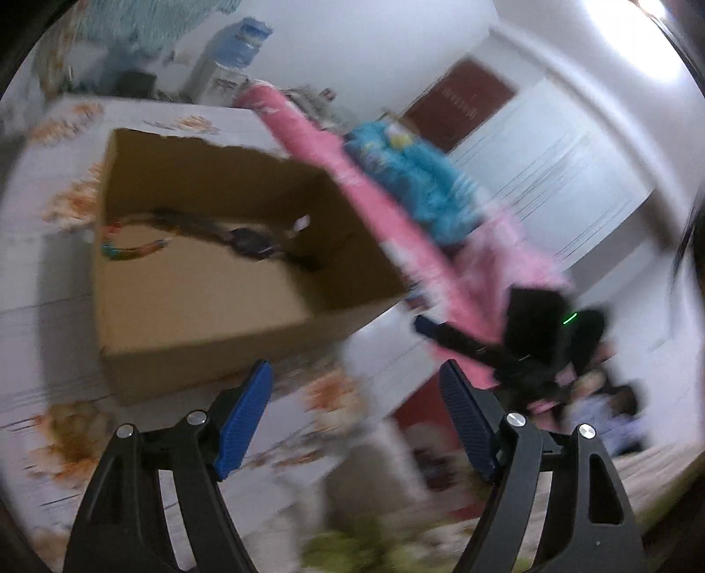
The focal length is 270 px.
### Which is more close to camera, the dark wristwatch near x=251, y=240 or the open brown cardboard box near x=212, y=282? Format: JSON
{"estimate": "open brown cardboard box"}

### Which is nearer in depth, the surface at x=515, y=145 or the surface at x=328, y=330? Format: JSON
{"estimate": "surface at x=328, y=330"}

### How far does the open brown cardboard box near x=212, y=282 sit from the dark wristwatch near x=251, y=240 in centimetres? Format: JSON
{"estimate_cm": 8.3}

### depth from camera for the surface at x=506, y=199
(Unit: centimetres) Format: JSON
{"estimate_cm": 217.0}

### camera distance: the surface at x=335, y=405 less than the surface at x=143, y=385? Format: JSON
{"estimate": false}

